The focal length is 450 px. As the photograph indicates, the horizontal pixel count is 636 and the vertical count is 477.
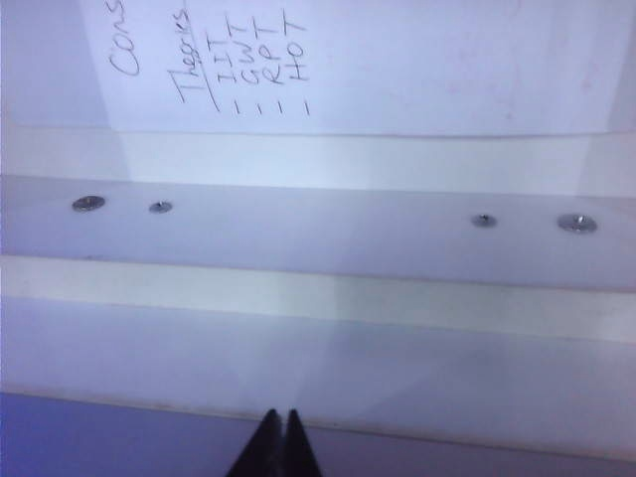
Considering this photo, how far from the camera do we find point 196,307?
0.535 feet

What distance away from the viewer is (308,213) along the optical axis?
0.617 ft

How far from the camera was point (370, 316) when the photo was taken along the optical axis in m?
0.152

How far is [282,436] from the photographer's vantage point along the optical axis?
8.4 centimetres

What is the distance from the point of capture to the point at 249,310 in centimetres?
16.0

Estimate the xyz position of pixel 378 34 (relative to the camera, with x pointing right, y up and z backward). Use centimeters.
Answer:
(2.0, 7.5, -16.8)

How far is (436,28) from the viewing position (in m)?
0.164

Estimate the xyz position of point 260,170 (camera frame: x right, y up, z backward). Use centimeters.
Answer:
(-2.9, 3.1, -20.9)

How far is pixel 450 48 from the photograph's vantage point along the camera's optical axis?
168 millimetres

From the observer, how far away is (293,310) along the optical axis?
0.156 metres

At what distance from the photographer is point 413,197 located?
198 millimetres
